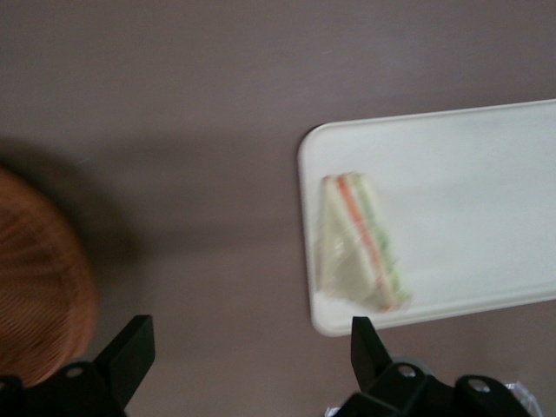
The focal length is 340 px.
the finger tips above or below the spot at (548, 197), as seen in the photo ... Below.
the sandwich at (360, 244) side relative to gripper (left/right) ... Right.
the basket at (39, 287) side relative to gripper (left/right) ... Left.
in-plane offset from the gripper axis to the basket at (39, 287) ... 24.2 cm left, 5.7 cm down.
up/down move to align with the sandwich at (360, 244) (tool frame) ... 2.3 cm down.
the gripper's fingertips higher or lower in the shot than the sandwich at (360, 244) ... Lower.
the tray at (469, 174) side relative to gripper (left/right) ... Right.
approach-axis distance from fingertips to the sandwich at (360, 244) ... 22.9 cm.
